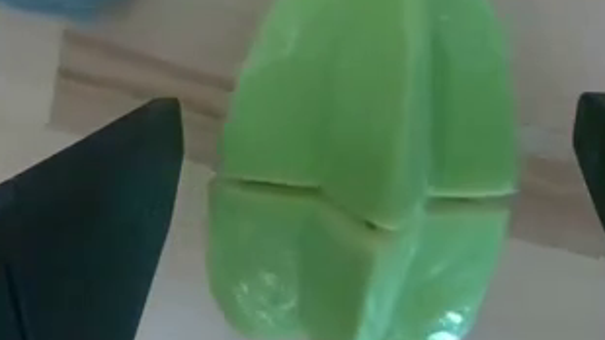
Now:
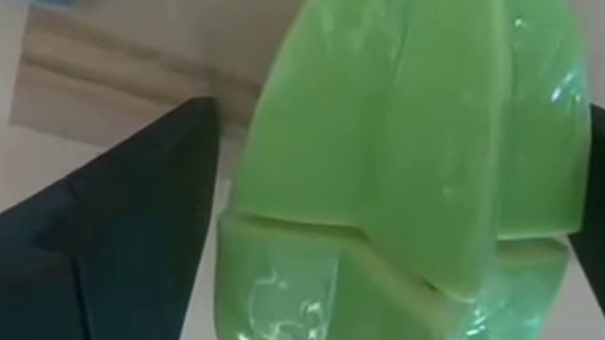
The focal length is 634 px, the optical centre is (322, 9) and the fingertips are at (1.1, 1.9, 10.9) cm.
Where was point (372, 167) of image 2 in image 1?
[329, 135]
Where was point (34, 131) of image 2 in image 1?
[67, 132]
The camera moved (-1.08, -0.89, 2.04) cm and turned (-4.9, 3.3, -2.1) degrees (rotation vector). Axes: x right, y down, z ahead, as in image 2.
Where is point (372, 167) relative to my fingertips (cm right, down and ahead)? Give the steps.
Match in image 1: (329, 135)
Lens distortion: small
With the camera's turn undone = (329, 135) rotated by (4.9, -3.3, 2.1) degrees = (289, 79)
Disparity in y = 79 - 167 = -88 px
Pixels from centre = 79 - 9 = 70 px
Depth = (focal length * move down - pixels from centre * move ahead) / disparity = (634 * (-0.89) - 70 * 2.04) / (-88) = (-564.26 - 142.8) / (-88) = -707.06 / (-88) = 8.0 cm
Right of the camera = (x - centre x) * depth / focal length = (372 - 322) * 8.0 / 634 = 0.6 cm
Down from the camera = (y - centre y) * depth / focal length = (167 - 9) * 8.0 / 634 = 2.0 cm
From the fingertips = (right, down, depth) - fingertips = (0.6, 2.0, 8.0) - (1.1, 1.9, 10.9) = (-0.5, 0.1, -2.9) cm
Is that point where the fingertips would close? maybe
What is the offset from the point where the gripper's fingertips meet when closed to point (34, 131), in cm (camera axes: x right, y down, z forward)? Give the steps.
Match in image 1: (67, 132)
Lens distortion: small
With the camera's turn undone = (67, 132) rotated by (4.9, -3.3, 2.1) degrees = (24, 69)
Disparity in y = 69 - 131 = -62 px
Pixels from centre = 69 - 9 = 60 px
Depth = (focal length * move down - pixels from centre * move ahead) / disparity = (634 * (-0.89) - 60 * 2.04) / (-62) = (-564.26 - 122.4) / (-62) = -686.66 / (-62) = 11.1 cm
Right of the camera = (x - centre x) * depth / focal length = (34 - 322) * 11.1 / 634 = -5.0 cm
Down from the camera = (y - centre y) * depth / focal length = (131 - 9) * 11.1 / 634 = 2.1 cm
From the fingertips = (right, down, depth) - fingertips = (-5.0, 2.1, 11.1) - (1.1, 1.9, 10.9) = (-6.1, 0.2, 0.2) cm
Is that point where the fingertips would close? no
